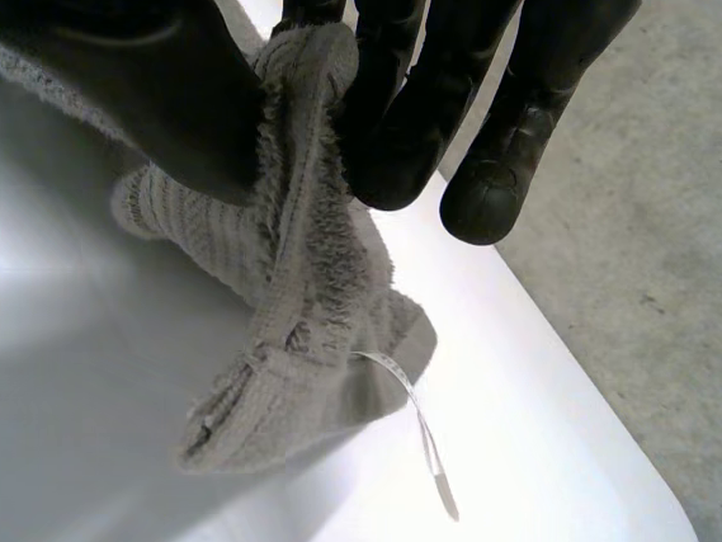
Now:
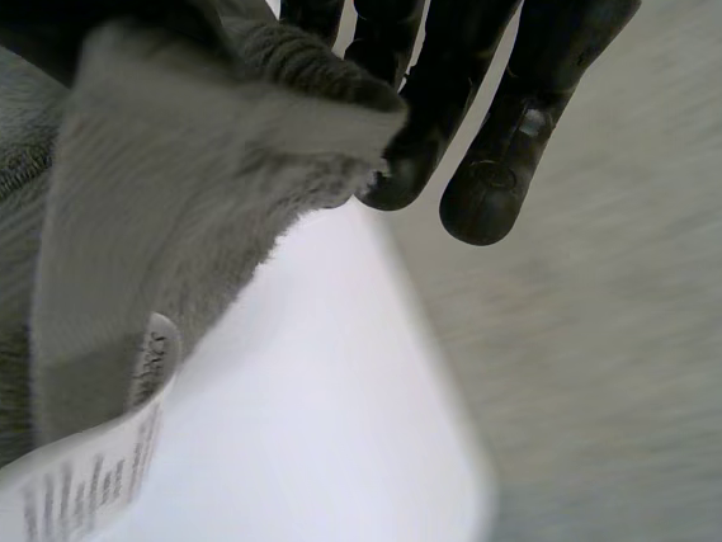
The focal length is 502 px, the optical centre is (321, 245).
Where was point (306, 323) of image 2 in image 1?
[478, 352]
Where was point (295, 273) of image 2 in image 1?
[453, 304]
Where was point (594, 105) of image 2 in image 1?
[707, 89]
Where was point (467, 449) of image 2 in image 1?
[647, 473]
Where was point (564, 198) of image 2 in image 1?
[694, 186]
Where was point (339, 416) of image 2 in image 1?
[536, 447]
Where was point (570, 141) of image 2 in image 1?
[688, 129]
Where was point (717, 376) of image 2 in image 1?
out of view
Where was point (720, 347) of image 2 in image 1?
out of view
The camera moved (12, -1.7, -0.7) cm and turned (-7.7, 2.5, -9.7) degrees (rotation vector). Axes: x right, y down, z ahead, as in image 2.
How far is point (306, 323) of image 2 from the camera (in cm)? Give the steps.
In image 1: (478, 352)
Lens distortion: small
With the camera's turn undone = (478, 352) rotated by (7.7, -2.5, 9.7) degrees = (437, 305)
Disparity in x = 437 - 306 = 131 px
Pixels from centre = 437 - 321 = 116 px
Depth = (focal length * move right - pixels from centre * move ahead) / disparity = (502 * 12 - 116 * (-0.7)) / 131 = (6024 - (-81.2)) / 131 = 6105.2 / 131 = 46.6 cm
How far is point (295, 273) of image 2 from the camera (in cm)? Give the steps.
In image 1: (453, 304)
Lens distortion: small
With the camera's turn undone = (453, 304) rotated by (7.7, -2.5, 9.7) degrees = (423, 255)
Disparity in x = 423 - 295 = 128 px
Pixels from centre = 423 - 321 = 102 px
Depth = (focal length * move right - pixels from centre * move ahead) / disparity = (502 * 12 - 102 * (-0.7)) / 128 = (6024 - (-71.4)) / 128 = 6095.4 / 128 = 47.6 cm
